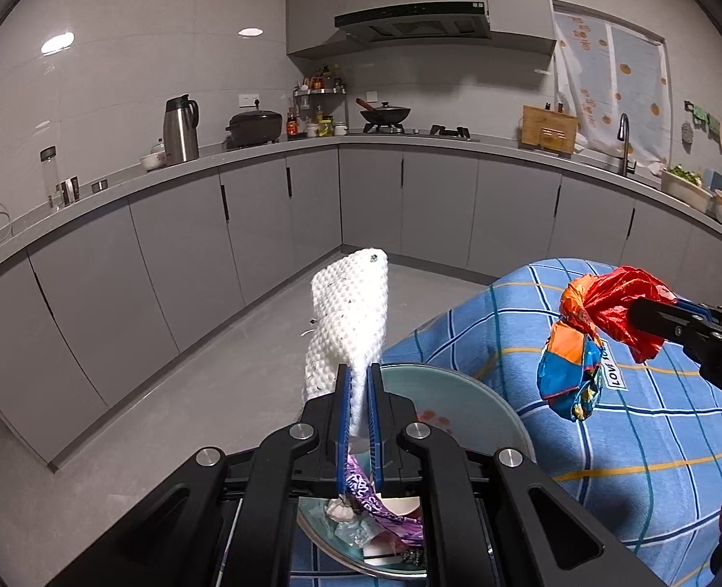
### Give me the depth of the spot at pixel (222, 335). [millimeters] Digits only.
1277

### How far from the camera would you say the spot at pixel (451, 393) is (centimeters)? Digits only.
30.3

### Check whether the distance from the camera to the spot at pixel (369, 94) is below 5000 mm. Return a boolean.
True

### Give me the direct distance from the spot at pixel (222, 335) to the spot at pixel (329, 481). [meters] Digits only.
1.378

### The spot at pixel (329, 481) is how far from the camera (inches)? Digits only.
2.4

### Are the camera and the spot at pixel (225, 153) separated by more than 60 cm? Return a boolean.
True

